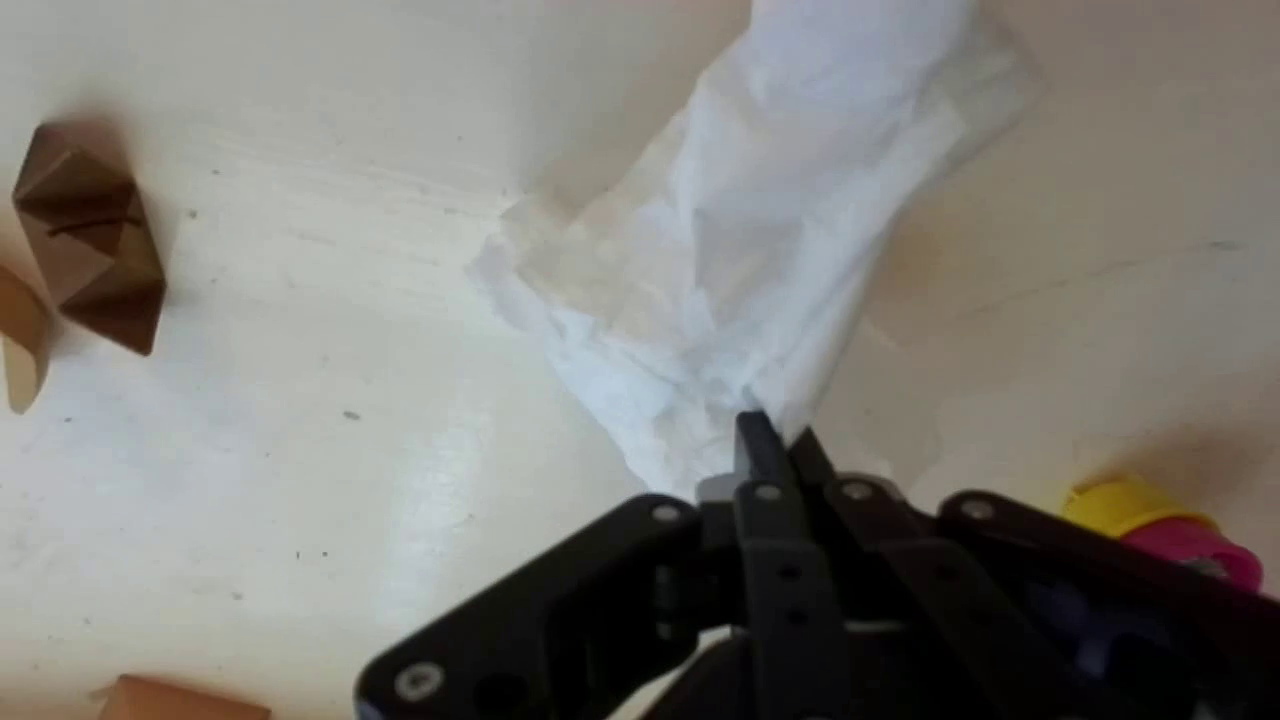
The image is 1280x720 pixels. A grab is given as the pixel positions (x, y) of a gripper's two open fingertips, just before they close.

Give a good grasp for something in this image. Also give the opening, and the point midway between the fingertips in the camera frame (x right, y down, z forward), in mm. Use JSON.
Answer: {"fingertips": [[19, 250], [186, 237]], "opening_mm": 47, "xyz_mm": [-160, -36, 218]}

